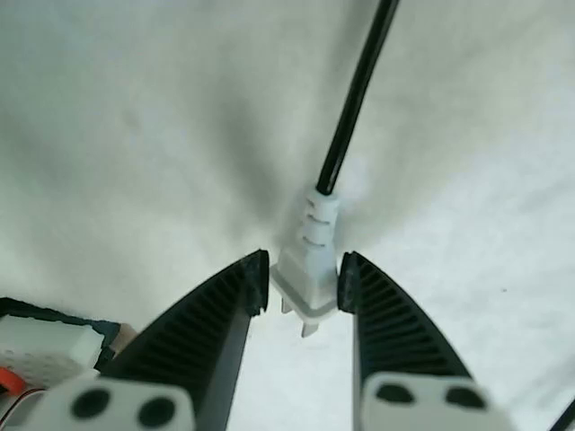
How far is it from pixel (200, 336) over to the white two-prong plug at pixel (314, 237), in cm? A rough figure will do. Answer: 4 centimeters
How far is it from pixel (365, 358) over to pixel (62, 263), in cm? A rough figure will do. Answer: 13 centimeters
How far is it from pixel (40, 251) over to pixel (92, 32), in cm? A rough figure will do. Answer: 10 centimeters
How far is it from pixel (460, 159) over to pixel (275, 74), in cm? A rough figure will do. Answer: 5 centimeters
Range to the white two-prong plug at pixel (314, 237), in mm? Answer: 115 millimeters
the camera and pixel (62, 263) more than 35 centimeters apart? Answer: no
